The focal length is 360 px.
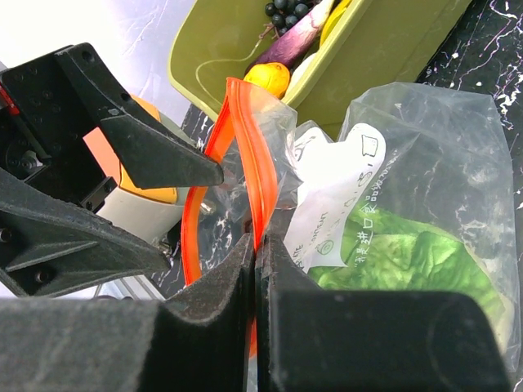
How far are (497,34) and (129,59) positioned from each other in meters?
0.605

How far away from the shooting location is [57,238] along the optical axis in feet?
0.587

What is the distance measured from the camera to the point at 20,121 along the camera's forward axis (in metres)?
0.203

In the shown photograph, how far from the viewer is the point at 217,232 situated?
56.5cm

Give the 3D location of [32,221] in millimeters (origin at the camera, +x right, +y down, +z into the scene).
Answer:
(-111, 13, 176)

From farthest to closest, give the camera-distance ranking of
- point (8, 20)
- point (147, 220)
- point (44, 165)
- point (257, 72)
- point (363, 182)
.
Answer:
point (8, 20)
point (147, 220)
point (257, 72)
point (44, 165)
point (363, 182)

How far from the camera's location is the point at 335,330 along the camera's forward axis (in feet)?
0.103

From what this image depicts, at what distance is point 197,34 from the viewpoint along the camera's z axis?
19.01 inches

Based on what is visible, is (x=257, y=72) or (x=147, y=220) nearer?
(x=257, y=72)

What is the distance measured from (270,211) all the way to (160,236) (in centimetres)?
47.0

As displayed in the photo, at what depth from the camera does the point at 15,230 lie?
18.1 cm

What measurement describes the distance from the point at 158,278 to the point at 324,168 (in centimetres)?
55.2

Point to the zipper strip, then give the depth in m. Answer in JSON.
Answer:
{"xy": [245, 139], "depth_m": 0.154}

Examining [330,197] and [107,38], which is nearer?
[330,197]

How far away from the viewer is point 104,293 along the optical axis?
76.4 cm

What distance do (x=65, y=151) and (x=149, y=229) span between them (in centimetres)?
31.4

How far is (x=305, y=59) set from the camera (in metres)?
0.492

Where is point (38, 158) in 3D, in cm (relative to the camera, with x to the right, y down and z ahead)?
(-13.2, -2.3, 21.5)
